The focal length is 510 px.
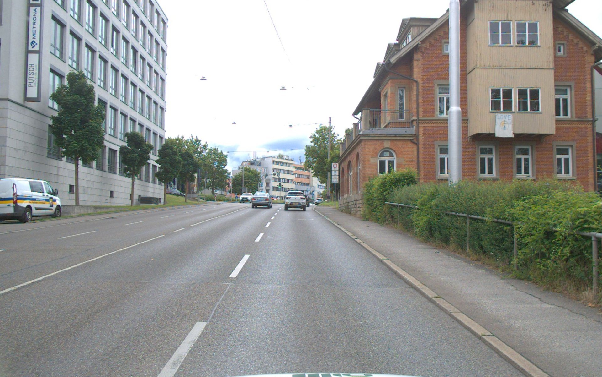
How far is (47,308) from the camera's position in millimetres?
6303

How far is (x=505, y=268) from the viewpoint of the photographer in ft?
31.3

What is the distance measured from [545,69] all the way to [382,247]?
19.6 metres

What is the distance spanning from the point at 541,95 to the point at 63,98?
28.5 meters

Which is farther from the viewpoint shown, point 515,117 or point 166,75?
point 166,75

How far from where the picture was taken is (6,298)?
6.77 m

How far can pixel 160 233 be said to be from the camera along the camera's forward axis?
17.3 metres

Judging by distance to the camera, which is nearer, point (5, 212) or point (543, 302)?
point (543, 302)

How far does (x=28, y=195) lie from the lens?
23632 millimetres

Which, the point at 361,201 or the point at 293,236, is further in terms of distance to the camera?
the point at 361,201

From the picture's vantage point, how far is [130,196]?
49250 millimetres

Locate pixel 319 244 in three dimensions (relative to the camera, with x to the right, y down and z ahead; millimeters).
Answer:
(398, 1591, 14406)

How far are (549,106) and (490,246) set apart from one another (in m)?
20.9

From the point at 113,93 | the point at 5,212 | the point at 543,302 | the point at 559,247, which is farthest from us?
the point at 113,93

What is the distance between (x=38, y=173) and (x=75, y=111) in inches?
169

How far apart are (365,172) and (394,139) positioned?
2.44m

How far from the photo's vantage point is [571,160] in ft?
95.7

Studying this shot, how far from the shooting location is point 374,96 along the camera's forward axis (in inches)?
1524

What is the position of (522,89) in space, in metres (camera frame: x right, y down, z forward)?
(11.91, -5.02, 27.88)

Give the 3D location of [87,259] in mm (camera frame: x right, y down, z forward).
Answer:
(-4526, 1472, 10513)

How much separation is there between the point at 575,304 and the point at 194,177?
2387 inches

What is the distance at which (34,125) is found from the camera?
102 feet

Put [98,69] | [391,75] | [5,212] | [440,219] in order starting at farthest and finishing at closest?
[98,69] → [391,75] → [5,212] → [440,219]
